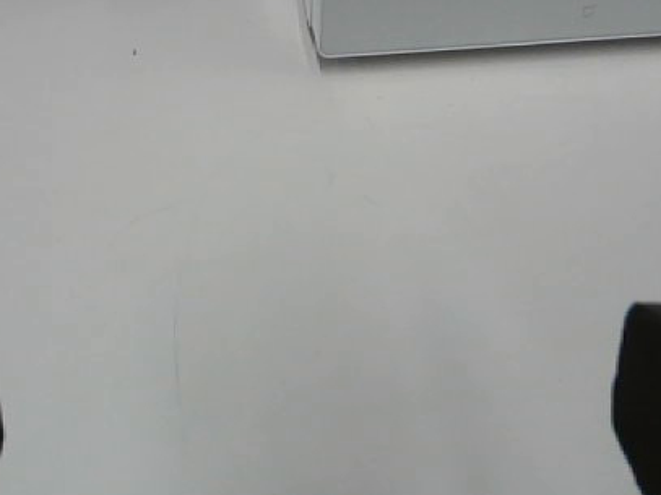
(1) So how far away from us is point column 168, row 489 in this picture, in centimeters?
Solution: I'd say 36.7cm.
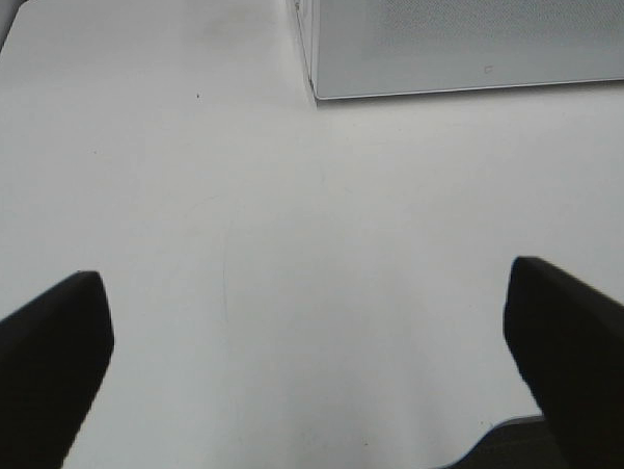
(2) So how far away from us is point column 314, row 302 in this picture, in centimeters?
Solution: I'd say 40.6cm.
